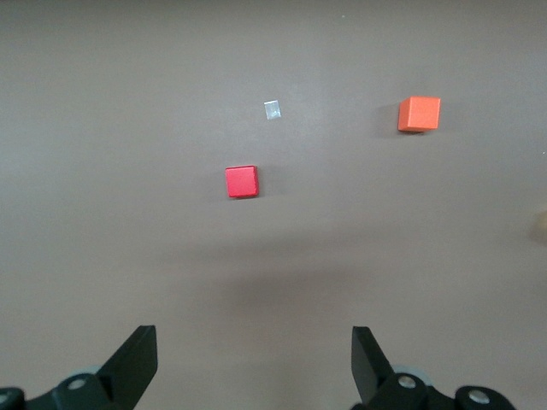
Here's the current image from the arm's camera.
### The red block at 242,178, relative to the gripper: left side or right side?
Easy: left.

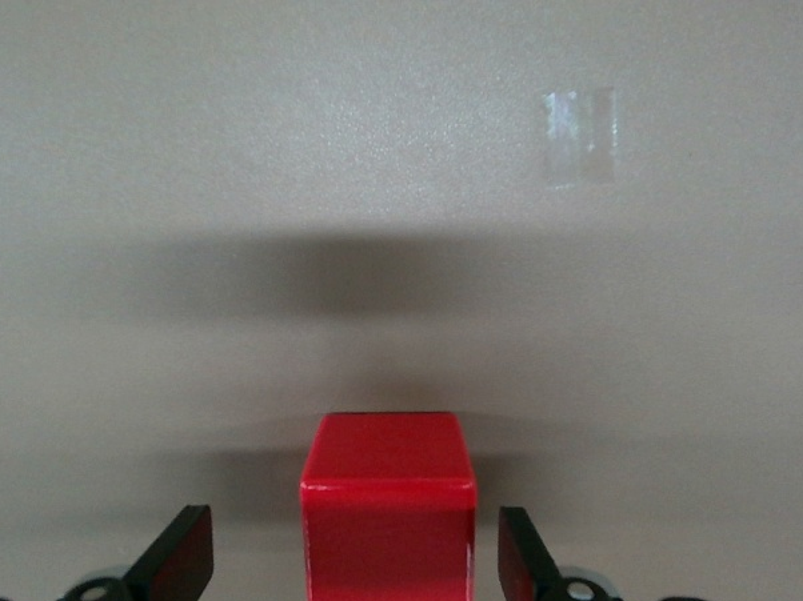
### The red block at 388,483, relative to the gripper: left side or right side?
Easy: right.

